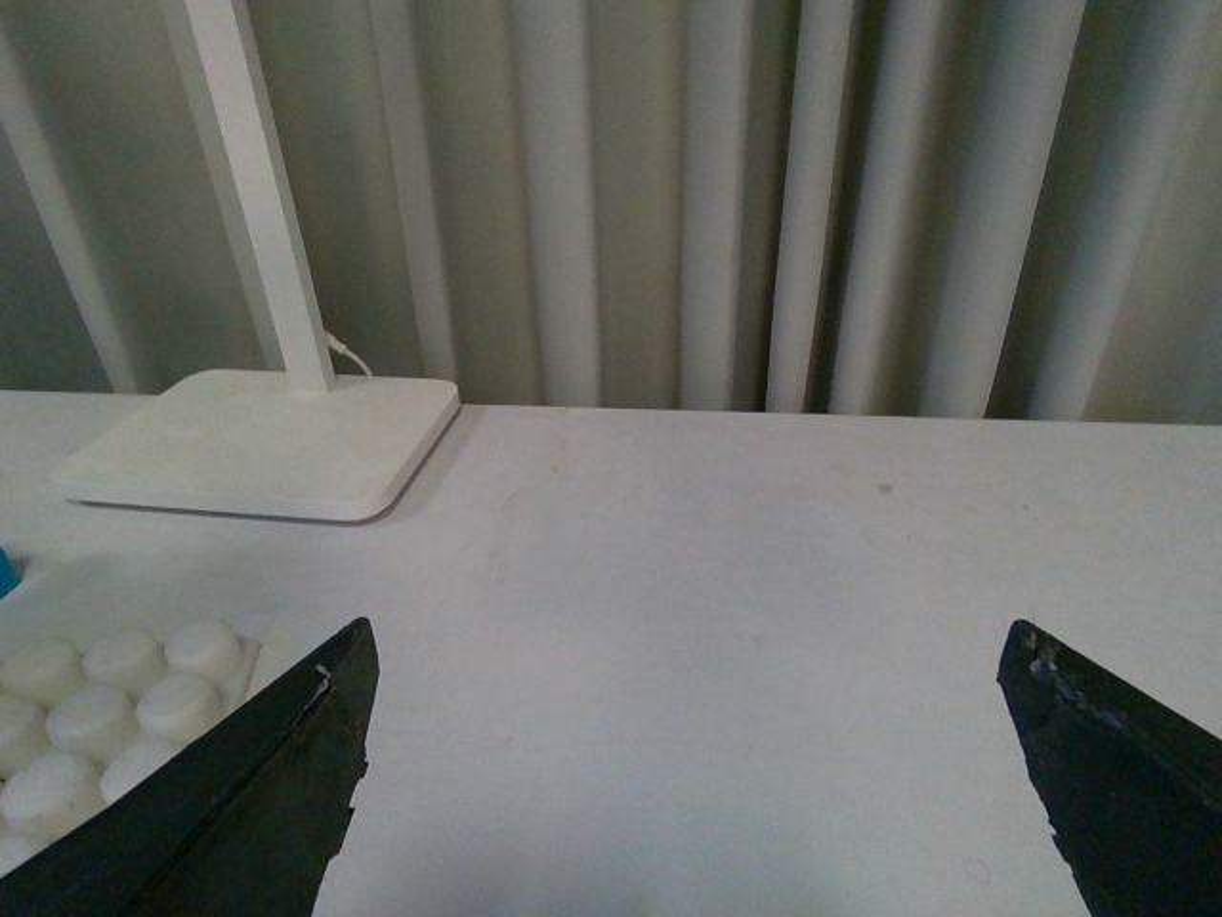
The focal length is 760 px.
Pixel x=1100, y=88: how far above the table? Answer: 20.1 cm
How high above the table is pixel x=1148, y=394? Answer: 0.0 cm
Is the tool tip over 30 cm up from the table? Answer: Nope
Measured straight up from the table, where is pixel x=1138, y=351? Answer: 3.4 cm
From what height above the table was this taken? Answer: 24.5 cm
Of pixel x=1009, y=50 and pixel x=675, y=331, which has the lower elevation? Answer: Pixel x=675, y=331
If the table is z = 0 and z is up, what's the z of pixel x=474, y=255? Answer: 9.3 cm
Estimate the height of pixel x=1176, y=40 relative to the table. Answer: 22.6 cm
